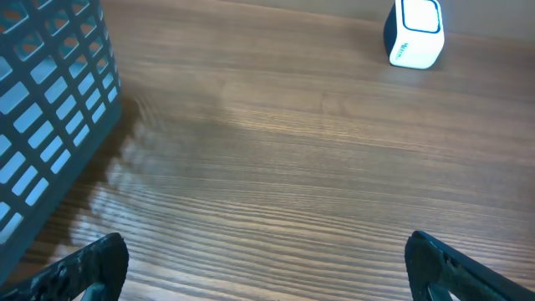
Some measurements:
Query: How far is it, along the gripper's heading, from the fingertips to the grey basket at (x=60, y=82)? Roughly is fine.
Result: It's 18 cm.
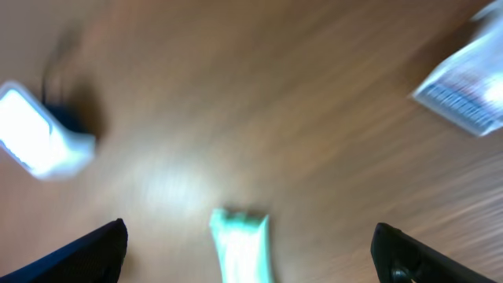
Query: How far is it, along the gripper's heading, from the fingertips to the white barcode scanner? Roughly is fine.
Result: It's 27 cm.
